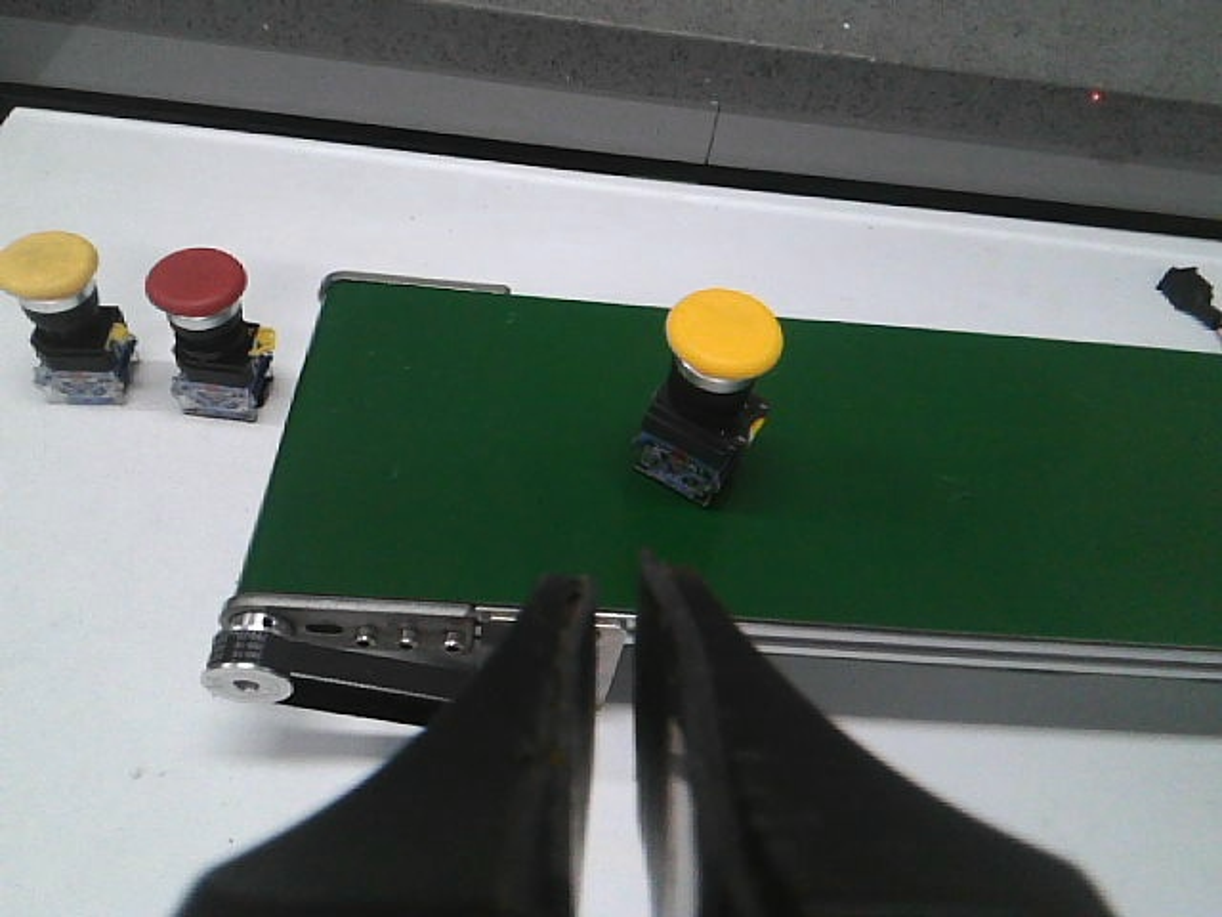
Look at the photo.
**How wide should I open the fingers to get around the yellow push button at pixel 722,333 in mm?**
Approx. 37 mm.

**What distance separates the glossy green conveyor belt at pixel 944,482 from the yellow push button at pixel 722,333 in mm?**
Approx. 128 mm.

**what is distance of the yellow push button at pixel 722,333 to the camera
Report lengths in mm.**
Approx. 297 mm.

